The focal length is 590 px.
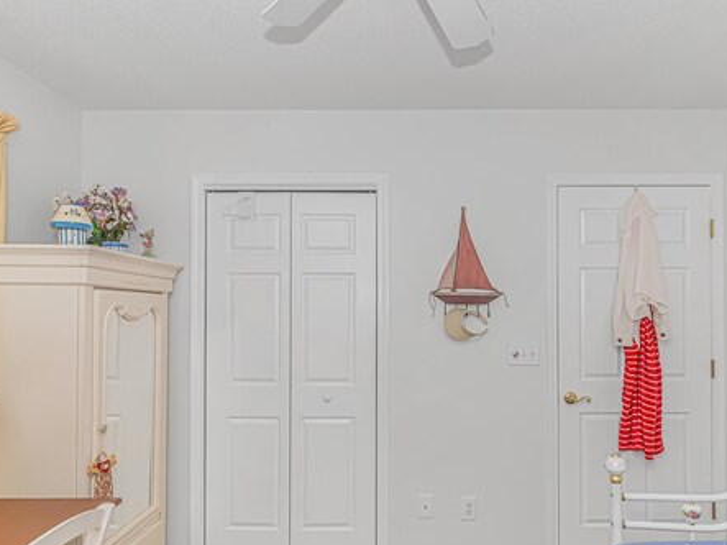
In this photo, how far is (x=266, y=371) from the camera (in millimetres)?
3170

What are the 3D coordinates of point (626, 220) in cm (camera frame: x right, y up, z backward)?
(138, 27, -306)

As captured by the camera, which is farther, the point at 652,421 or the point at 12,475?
the point at 652,421

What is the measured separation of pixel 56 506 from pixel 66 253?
92cm

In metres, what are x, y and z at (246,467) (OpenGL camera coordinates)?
(-0.63, -1.05, -3.14)

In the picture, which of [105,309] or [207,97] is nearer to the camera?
[105,309]

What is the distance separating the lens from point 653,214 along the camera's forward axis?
305cm

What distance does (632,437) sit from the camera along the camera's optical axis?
2.88 metres

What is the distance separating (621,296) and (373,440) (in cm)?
151

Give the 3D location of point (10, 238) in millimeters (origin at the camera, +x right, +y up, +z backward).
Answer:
(-1565, 146, -2670)

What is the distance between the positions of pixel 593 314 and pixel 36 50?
2873mm

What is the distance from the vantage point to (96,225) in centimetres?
280

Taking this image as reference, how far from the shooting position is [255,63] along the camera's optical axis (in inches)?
102

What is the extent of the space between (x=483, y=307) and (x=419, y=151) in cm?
90

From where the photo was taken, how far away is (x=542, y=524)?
9.86 feet

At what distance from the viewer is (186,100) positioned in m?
3.07

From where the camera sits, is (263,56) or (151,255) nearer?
(263,56)

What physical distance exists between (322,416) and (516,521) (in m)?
1.16

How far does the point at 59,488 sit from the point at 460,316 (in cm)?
194

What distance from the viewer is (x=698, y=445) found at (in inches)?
118

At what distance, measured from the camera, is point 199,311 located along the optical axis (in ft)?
10.4
